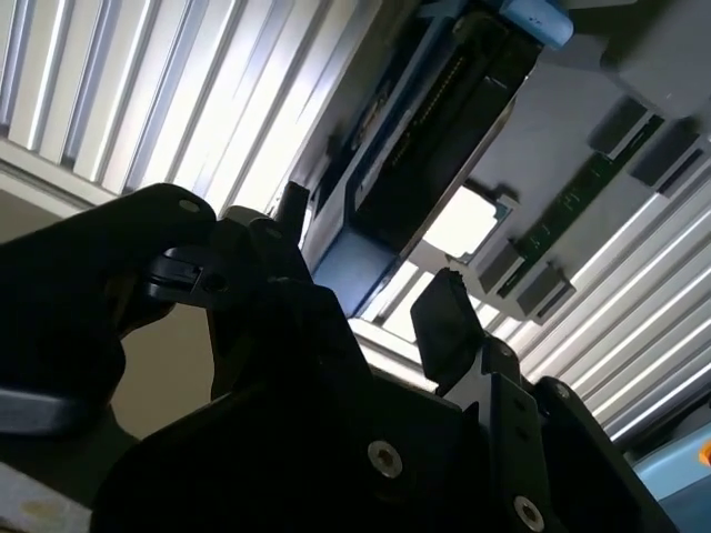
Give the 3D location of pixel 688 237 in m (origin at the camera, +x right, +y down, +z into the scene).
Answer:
(0.230, -0.019, 0.299)

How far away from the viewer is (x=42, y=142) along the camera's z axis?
277 mm

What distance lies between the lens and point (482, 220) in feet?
0.89

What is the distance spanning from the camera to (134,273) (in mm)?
84

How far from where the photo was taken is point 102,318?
0.226ft

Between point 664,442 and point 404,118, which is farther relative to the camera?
point 664,442

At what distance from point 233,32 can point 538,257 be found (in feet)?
0.73

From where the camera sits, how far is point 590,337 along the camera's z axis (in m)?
0.34

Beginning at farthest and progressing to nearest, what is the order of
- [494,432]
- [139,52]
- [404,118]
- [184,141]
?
[184,141], [139,52], [404,118], [494,432]

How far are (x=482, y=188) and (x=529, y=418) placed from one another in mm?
205

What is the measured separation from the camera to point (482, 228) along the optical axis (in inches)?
10.84

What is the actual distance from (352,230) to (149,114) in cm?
20.2

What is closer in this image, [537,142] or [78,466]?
[78,466]

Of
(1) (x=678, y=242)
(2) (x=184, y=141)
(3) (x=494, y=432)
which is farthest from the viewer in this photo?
(1) (x=678, y=242)

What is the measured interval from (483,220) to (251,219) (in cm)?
19.0

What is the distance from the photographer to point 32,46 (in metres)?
0.25

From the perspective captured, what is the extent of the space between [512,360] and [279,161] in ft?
0.67

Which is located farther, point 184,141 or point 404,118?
point 184,141

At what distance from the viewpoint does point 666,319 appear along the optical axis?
33.5 centimetres

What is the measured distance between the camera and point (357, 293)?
0.14 meters

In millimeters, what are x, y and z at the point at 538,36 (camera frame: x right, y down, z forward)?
(43, -53, 102)

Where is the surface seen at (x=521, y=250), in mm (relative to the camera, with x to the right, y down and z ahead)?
(109, -9, 285)

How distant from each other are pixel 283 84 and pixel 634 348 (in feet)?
1.09
